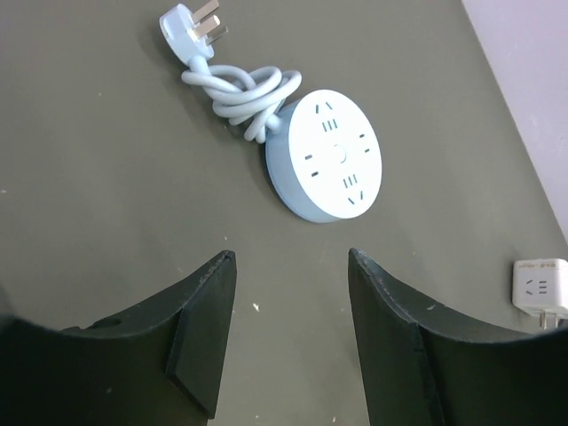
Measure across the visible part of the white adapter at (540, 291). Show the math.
Physical size ≈ 7.6 cm
Edges: (540, 259), (540, 318)
Size in pixels = 318 - 259 = 59 px
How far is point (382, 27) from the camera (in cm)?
38.9
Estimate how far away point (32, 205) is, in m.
0.181
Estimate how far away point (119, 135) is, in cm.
21.2
